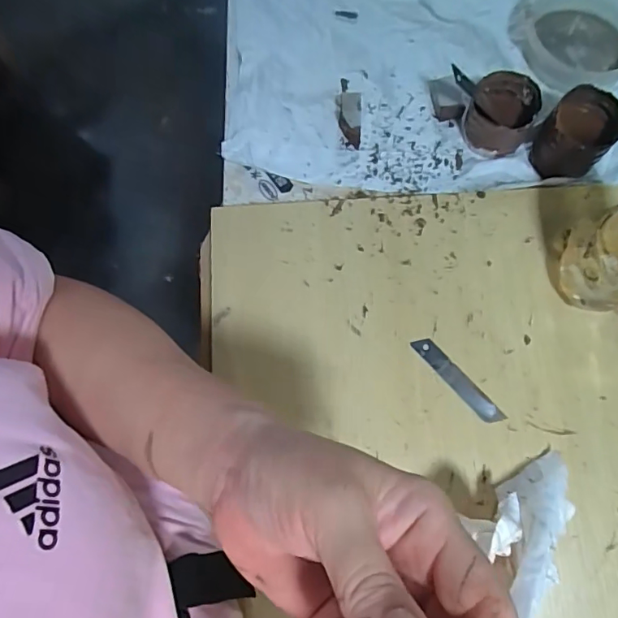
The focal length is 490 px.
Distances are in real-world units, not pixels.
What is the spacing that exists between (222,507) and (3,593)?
0.078 meters

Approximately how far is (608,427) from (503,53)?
405 millimetres

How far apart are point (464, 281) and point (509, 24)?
314 mm

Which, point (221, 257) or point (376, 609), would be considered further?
point (221, 257)

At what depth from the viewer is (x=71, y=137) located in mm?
1572

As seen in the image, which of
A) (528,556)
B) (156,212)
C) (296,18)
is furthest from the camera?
(156,212)

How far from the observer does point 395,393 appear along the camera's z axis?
0.424 meters

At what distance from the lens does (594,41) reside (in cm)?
53.6

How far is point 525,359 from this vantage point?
427mm

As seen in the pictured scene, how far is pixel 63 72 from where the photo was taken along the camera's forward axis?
1.533m

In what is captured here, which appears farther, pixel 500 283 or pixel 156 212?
pixel 156 212

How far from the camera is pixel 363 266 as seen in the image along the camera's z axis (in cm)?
46.0

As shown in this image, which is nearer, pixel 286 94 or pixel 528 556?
pixel 528 556

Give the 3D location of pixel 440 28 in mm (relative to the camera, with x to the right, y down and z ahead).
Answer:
(148, -309, 547)

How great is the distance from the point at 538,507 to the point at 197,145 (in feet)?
4.683

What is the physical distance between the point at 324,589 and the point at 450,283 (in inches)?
12.52

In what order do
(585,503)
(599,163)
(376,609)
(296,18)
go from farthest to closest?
(296,18)
(599,163)
(585,503)
(376,609)

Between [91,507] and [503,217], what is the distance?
0.411 metres

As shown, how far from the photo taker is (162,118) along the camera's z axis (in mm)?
1521

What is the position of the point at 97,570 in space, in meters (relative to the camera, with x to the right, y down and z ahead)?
(-0.089, 0.111, 0.208)

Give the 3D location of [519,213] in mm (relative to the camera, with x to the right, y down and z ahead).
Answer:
(204, -90, 462)

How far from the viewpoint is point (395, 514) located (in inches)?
7.00

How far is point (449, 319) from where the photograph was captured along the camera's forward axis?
17.36 inches
